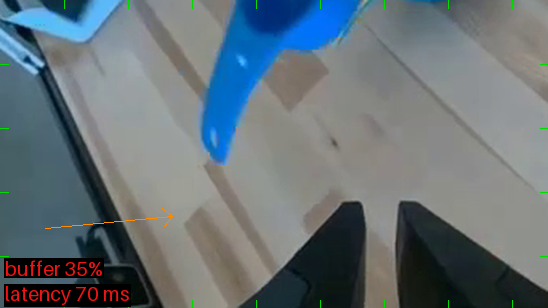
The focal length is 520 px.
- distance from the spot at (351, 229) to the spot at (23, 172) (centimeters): 219.1
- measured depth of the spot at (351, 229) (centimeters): 8.9
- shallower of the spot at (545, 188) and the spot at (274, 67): spot at (545, 188)
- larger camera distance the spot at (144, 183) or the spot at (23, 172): spot at (23, 172)
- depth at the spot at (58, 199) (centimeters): 190.4
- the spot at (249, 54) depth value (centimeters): 23.0
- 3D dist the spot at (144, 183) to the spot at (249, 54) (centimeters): 28.6
